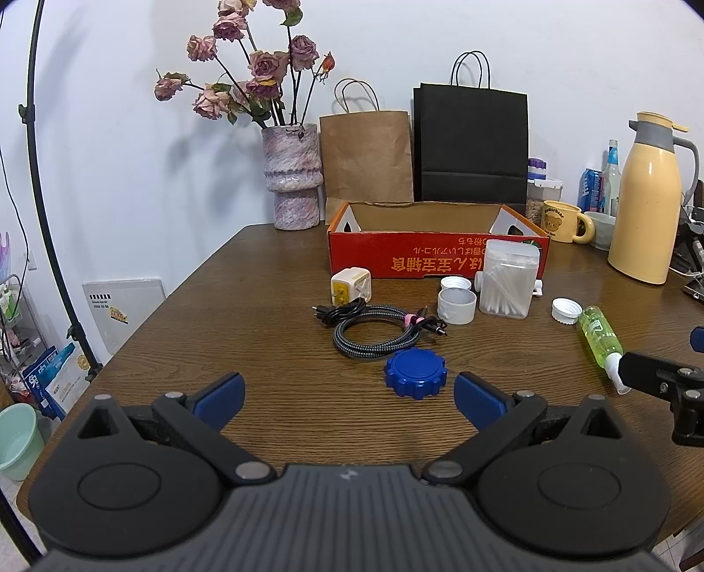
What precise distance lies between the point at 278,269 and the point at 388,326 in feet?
0.811

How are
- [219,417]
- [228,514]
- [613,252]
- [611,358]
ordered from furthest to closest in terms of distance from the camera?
[613,252]
[611,358]
[219,417]
[228,514]

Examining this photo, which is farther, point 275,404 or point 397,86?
point 397,86

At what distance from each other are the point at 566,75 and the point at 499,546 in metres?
1.023

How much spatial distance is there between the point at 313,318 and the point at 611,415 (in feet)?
1.113

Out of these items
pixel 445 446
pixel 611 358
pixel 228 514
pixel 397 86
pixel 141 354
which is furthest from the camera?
pixel 397 86

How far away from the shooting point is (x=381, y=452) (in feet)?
0.699

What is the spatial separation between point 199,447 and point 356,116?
750 mm

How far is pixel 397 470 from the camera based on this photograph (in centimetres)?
5.9

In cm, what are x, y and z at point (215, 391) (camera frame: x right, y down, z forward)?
(-5.0, 3.6, 11.0)

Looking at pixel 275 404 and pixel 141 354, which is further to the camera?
pixel 141 354

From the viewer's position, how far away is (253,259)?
1.894 ft

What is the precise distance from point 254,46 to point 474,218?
2.183ft

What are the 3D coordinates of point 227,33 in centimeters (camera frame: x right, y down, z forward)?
(-22.4, -47.2, 42.3)

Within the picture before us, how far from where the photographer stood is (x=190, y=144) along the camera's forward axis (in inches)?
29.50

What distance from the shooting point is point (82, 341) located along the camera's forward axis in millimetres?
635

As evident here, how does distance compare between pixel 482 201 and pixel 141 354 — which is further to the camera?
pixel 482 201

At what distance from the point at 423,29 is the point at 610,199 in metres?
0.674

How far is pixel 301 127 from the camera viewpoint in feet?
2.038

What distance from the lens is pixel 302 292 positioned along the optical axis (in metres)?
0.446

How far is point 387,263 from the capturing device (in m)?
0.461

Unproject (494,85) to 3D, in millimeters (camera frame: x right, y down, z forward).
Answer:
(363, -526, 648)

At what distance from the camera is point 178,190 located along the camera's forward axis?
808mm
